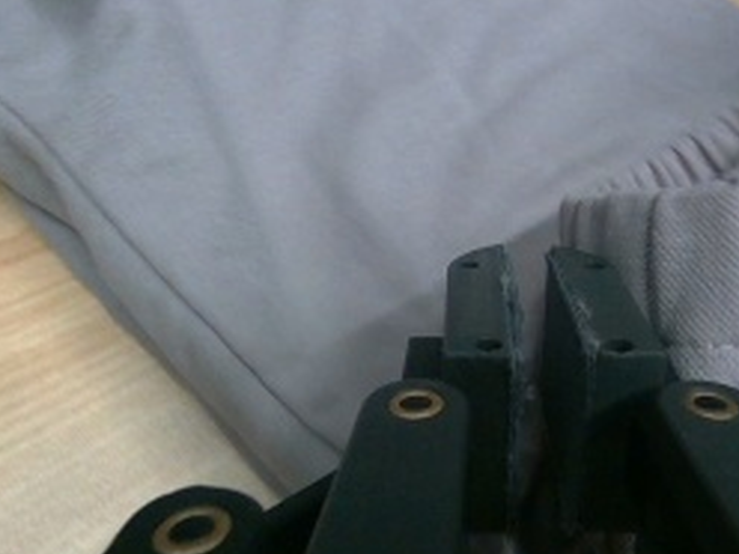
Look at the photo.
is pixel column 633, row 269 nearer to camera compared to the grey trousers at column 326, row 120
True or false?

True.

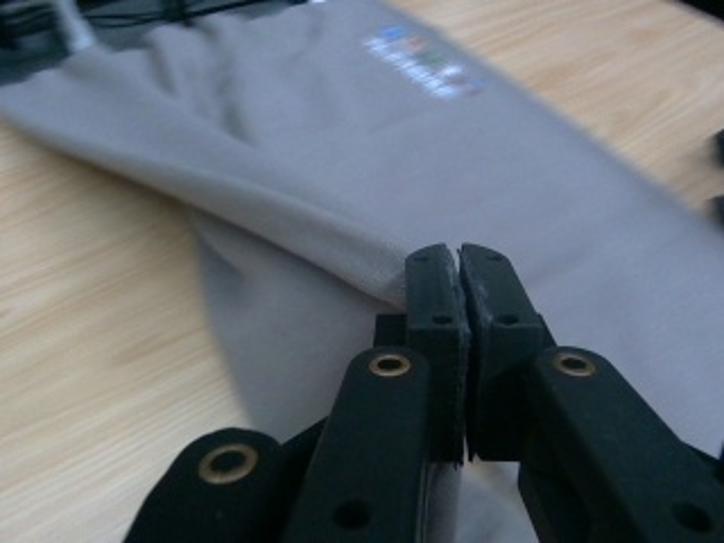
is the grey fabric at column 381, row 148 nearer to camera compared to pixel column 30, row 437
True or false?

False.

